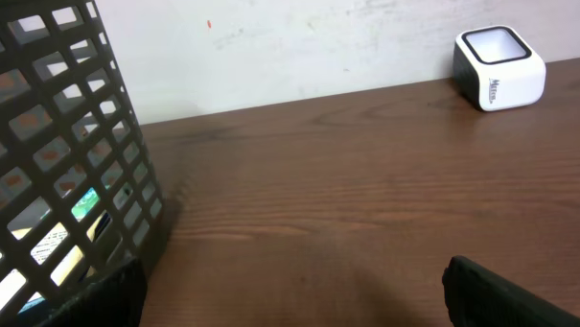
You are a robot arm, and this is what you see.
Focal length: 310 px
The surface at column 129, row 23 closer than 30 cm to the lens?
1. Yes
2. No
2
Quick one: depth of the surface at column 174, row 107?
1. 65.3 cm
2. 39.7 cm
1
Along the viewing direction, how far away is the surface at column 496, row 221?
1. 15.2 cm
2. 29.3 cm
2
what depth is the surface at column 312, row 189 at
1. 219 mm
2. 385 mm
2
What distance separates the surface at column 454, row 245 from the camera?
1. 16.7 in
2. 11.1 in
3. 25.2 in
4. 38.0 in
2
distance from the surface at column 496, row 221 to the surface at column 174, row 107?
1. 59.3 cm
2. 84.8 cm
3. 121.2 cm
1
